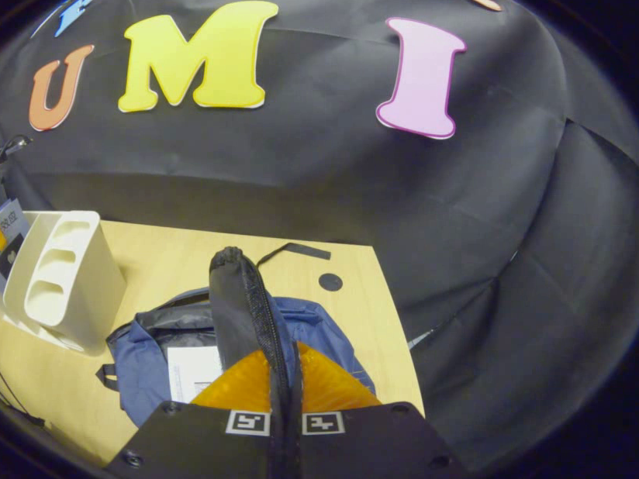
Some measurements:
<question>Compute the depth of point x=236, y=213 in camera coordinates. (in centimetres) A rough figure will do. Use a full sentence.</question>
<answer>Point x=236, y=213 has a depth from the camera of 60 cm.</answer>
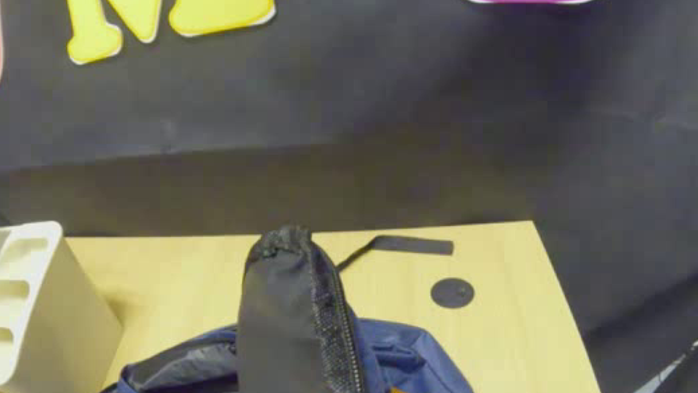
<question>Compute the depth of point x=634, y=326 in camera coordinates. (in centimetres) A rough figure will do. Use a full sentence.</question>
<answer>Point x=634, y=326 has a depth from the camera of 66 cm.</answer>
